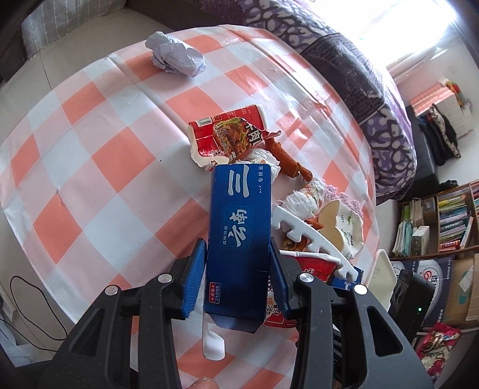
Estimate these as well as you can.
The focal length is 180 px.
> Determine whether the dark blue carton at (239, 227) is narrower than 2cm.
No
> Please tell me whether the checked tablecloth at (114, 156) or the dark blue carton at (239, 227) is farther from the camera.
The checked tablecloth
